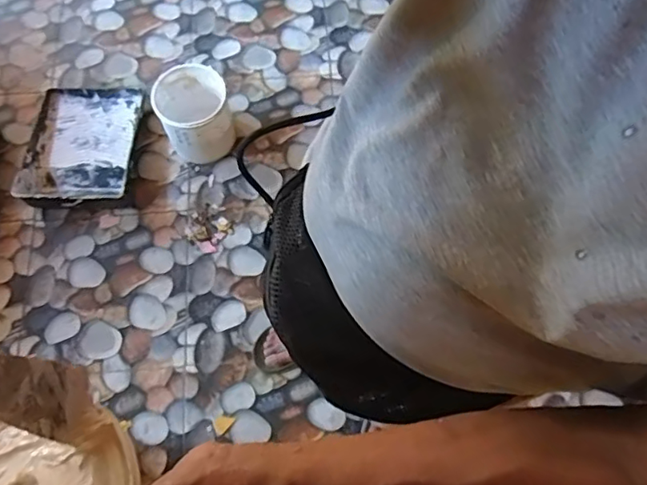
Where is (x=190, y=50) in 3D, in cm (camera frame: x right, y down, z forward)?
(-39.9, -58.0, 166.7)

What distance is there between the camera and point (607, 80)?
21.6 cm

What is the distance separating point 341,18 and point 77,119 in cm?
83.8

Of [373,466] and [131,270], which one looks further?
[131,270]

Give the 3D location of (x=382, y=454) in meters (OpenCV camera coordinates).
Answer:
(0.033, 0.120, 0.313)

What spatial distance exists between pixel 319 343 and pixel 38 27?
68.49 inches

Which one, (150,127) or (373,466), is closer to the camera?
(373,466)

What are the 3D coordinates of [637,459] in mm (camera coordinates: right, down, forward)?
(161, 111, 285)

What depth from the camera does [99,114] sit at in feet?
5.14

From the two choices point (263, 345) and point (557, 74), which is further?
point (263, 345)

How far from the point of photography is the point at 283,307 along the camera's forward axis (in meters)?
0.40

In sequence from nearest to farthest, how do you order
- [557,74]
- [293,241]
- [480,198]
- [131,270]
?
[557,74]
[480,198]
[293,241]
[131,270]

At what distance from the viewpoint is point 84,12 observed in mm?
1718

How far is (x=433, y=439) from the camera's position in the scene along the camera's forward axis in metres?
0.32

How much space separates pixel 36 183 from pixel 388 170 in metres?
1.39

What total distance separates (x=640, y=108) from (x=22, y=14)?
195.0cm

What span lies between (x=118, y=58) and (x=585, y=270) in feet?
5.49

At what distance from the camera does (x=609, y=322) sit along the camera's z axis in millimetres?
241

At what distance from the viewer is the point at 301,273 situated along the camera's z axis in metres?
0.40

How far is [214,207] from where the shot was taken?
1.47m

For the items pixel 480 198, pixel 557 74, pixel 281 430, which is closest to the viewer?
pixel 557 74

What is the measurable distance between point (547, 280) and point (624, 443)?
4.17 inches

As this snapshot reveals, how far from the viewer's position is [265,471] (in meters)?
0.30
